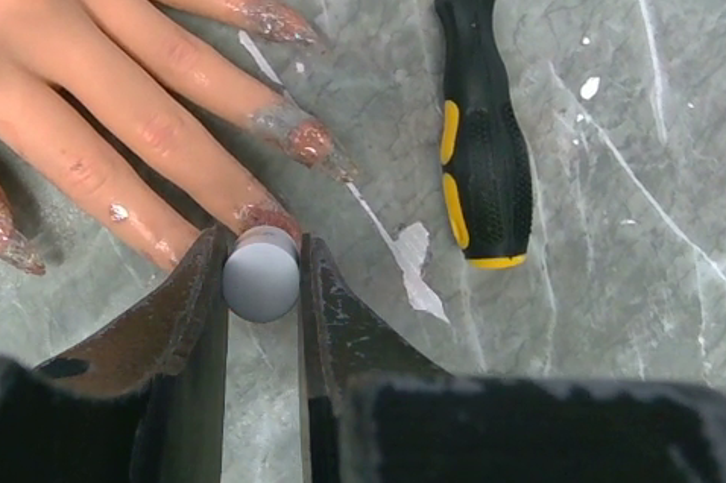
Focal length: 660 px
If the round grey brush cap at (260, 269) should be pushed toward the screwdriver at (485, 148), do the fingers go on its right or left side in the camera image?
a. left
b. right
a.
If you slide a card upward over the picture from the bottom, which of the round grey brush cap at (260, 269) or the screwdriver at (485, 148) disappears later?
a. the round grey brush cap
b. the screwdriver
b.
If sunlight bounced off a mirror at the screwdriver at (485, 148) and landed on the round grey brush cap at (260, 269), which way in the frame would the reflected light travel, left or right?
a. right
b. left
b.
